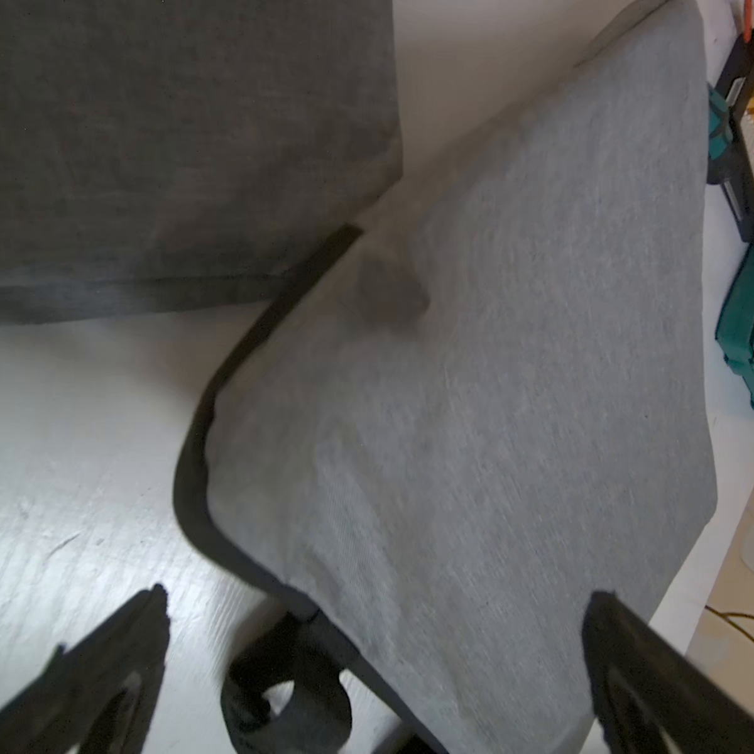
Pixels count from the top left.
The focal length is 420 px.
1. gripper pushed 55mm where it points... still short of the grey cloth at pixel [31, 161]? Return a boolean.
false
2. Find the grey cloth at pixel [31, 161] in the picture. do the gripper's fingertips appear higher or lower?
lower
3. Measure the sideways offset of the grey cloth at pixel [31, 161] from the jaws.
left by 70mm
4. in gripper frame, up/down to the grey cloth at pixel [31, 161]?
up by 86mm
